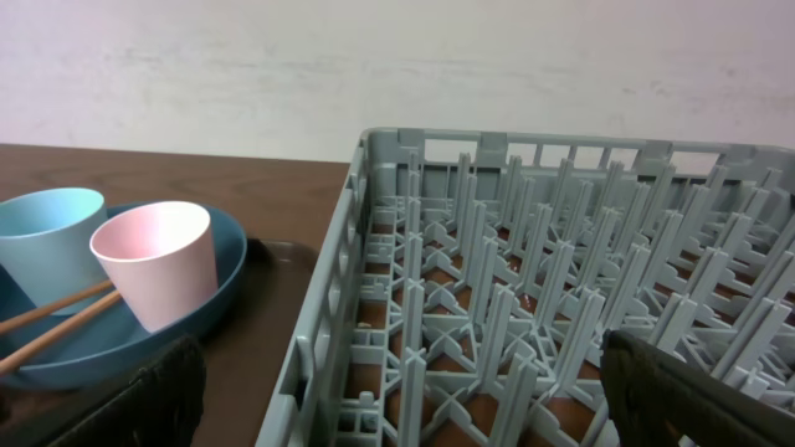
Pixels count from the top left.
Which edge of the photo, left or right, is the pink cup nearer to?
left
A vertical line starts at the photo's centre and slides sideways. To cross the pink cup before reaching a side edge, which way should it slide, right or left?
left
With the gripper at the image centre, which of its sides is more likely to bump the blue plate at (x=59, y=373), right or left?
left
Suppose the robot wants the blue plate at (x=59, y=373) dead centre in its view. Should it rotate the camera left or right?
left
